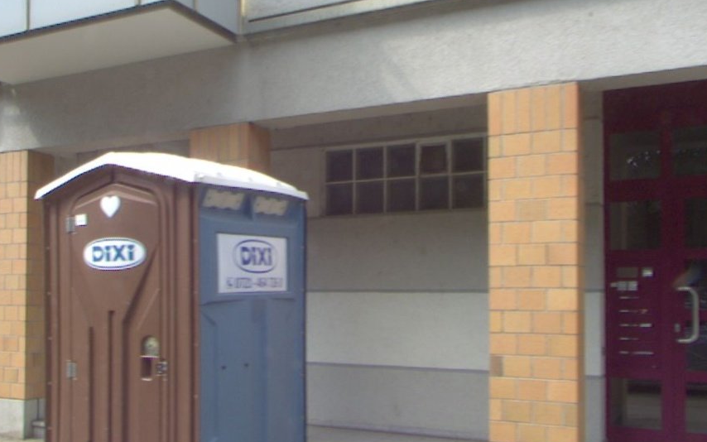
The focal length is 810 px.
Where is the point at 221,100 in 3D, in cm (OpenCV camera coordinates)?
(-115, -100, 700)

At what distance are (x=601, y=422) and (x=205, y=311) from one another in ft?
13.3

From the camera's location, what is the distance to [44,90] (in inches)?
309

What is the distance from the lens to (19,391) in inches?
302

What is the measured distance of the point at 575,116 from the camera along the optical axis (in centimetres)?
585

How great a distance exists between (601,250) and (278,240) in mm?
3297

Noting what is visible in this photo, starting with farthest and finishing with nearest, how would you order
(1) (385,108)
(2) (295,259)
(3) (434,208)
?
(3) (434,208) → (1) (385,108) → (2) (295,259)

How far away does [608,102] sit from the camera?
7288 millimetres

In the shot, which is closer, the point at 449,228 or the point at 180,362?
the point at 180,362

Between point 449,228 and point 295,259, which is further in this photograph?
point 449,228

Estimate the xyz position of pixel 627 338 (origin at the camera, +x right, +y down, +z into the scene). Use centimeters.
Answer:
(225, 95, 707)

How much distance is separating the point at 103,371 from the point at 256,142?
3098 millimetres

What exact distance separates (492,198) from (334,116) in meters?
1.70

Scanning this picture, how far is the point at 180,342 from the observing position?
405 cm

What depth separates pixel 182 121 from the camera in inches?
281

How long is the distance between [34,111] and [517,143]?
4.75 metres

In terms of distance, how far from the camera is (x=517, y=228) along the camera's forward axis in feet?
19.5

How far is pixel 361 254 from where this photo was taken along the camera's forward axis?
7.81 m

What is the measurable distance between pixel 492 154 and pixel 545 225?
174 cm

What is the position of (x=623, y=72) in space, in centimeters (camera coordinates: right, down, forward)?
(176, -94, 577)

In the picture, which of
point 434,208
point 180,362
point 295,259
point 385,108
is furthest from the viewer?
point 434,208

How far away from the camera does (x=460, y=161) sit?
7615 mm
